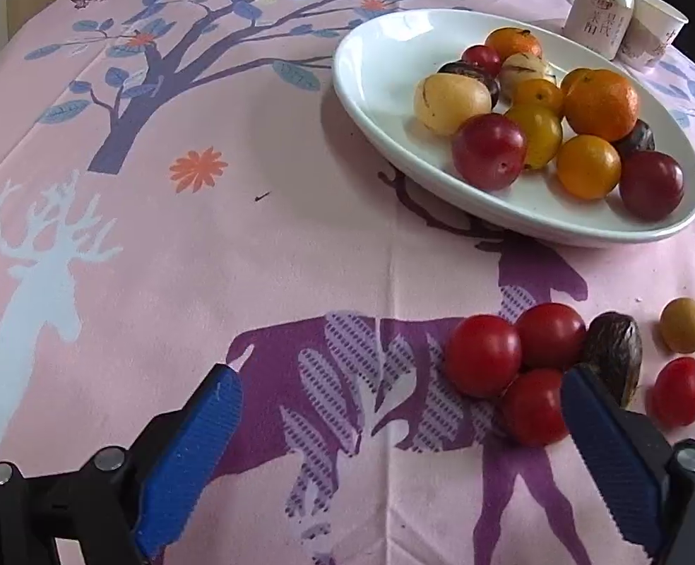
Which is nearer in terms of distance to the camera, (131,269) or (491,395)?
(491,395)

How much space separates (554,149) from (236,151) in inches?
6.90

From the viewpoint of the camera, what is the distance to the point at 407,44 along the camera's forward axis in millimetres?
287

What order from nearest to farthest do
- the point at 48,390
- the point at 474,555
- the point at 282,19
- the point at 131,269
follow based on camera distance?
the point at 474,555 < the point at 48,390 < the point at 131,269 < the point at 282,19

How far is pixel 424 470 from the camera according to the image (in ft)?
0.480

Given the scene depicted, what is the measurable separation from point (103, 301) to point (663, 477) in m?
0.206

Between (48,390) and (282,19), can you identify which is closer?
(48,390)

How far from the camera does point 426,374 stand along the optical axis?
168mm

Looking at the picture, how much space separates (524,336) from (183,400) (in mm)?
133

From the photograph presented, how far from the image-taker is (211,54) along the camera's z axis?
293 mm

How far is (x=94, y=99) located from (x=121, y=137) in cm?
6.4

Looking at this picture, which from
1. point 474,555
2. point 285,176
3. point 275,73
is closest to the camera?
point 474,555

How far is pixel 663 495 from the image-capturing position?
0.190 feet

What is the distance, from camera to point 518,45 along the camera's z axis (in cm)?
26.4

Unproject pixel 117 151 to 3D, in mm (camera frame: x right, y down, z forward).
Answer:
(-140, -75, 227)

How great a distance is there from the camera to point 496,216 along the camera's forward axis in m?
0.183

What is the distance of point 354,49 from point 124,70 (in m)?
0.184

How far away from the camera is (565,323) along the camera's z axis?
6.01 inches

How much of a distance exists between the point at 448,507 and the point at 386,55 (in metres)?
0.275

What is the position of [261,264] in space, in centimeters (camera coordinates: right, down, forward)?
(-3.8, -0.8, 19.0)

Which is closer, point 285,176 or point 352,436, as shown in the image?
point 352,436

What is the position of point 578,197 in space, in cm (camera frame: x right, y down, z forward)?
(12.6, -4.6, 21.0)

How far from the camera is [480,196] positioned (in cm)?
17.0
